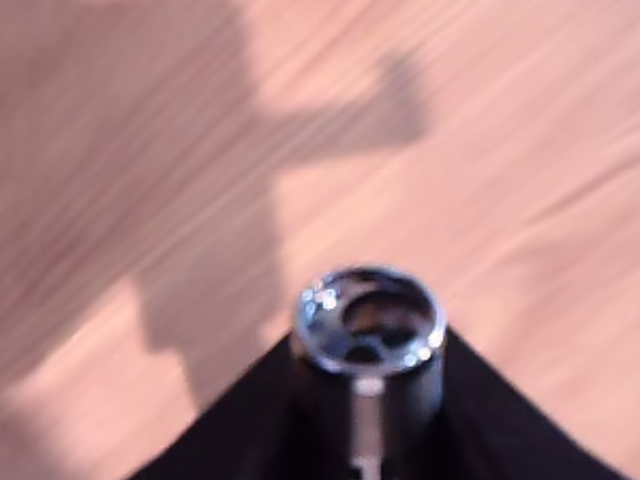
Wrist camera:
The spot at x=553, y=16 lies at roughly 8.7in from the camera.
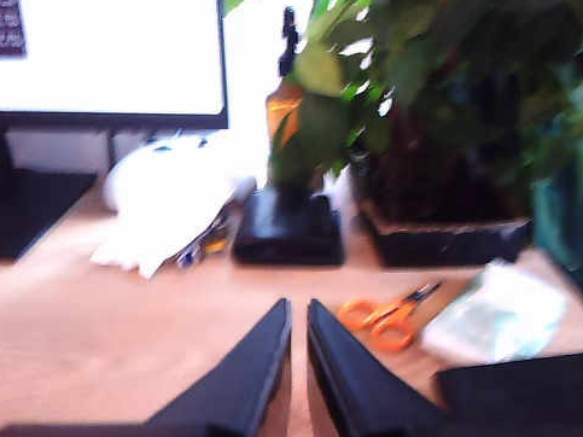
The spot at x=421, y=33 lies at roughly 14.5in from the camera.
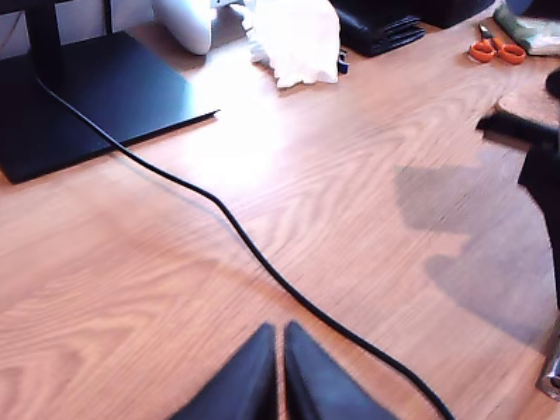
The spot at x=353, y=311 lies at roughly 15.0in from the camera.
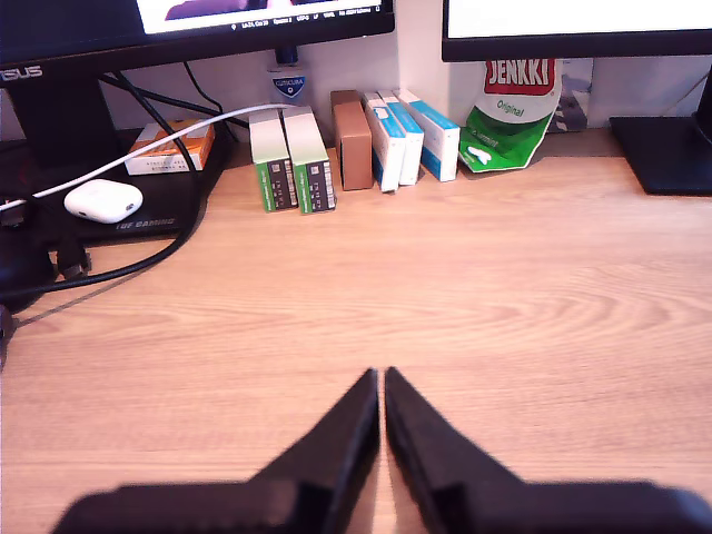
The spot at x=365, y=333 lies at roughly 12.7in from the camera.
